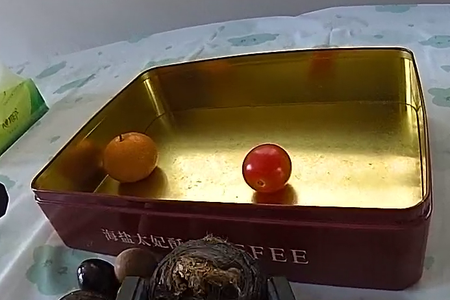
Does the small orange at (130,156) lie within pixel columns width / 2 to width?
no

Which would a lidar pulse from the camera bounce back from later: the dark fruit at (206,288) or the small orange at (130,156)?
the small orange

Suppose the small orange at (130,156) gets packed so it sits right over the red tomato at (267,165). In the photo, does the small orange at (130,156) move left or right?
right

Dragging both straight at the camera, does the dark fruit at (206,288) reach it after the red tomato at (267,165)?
no

